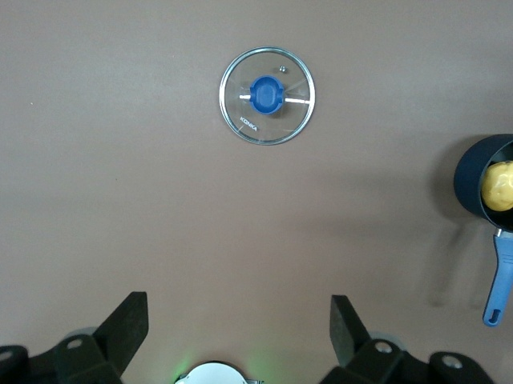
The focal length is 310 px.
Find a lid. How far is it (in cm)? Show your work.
Pixel: (266, 96)
Edges: (267, 46), (267, 144)
Span in the image = 144 - 46 = 98 px
Actual span ≈ 17.2 cm
Distance from the camera = focal length × actual span / span in the image = 310 × 17.2 / 98 = 54.4 cm
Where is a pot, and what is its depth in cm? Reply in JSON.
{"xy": [473, 188], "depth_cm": 52.2}
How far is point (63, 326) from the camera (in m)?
0.687
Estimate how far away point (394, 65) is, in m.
0.549
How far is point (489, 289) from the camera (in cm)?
63.7
